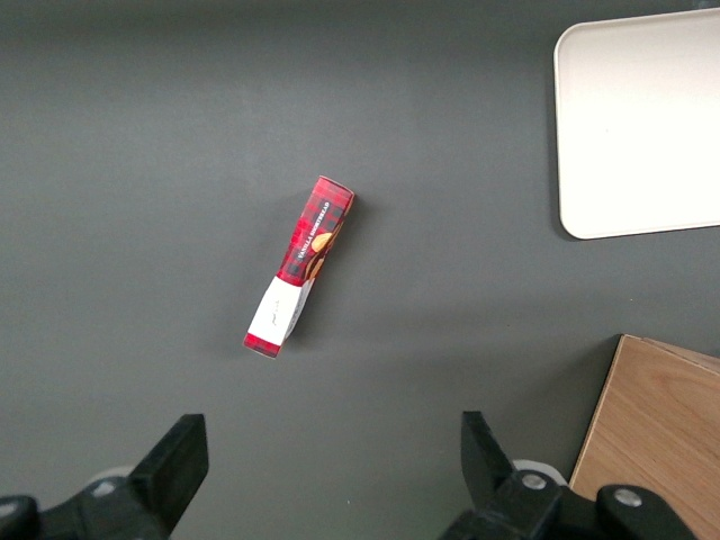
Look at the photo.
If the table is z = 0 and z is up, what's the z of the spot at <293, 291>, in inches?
about 4.1 in
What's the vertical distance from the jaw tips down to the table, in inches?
about 16.7 in
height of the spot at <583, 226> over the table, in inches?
about 0.0 in
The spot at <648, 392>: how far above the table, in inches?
about 3.3 in
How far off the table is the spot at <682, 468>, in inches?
about 6.3 in
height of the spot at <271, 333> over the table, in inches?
about 4.0 in
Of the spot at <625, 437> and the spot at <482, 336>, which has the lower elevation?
the spot at <482, 336>
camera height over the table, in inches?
about 22.7 in
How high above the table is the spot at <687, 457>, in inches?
about 6.4 in
